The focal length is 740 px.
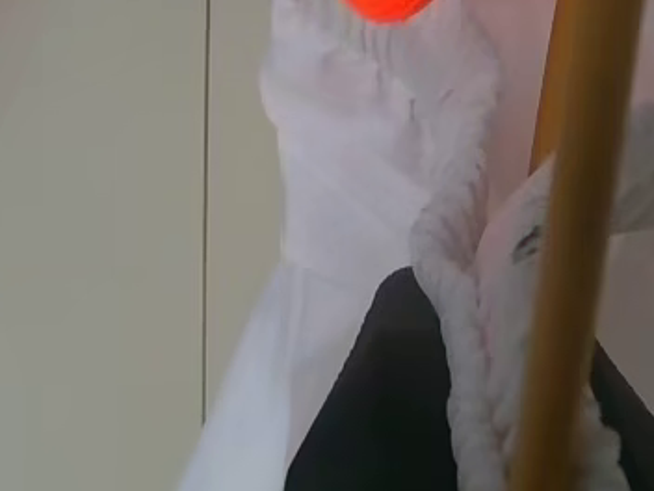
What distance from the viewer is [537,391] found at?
0.065 metres

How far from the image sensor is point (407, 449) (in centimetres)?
6.6

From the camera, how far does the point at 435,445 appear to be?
0.217ft

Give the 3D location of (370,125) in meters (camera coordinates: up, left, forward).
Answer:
(0.020, -0.007, 0.123)

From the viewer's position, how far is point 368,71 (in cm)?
11.7

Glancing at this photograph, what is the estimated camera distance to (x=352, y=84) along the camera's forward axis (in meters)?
0.121

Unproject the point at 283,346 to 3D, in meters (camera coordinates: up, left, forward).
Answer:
(-0.027, 0.011, 0.201)

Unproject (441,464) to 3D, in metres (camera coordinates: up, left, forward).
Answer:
(-0.020, -0.010, 0.066)

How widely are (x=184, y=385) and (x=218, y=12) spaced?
0.132 meters

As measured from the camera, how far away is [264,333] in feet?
0.691

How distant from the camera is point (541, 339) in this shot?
6.6cm

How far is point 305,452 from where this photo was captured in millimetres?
65

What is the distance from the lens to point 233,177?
25.1 centimetres
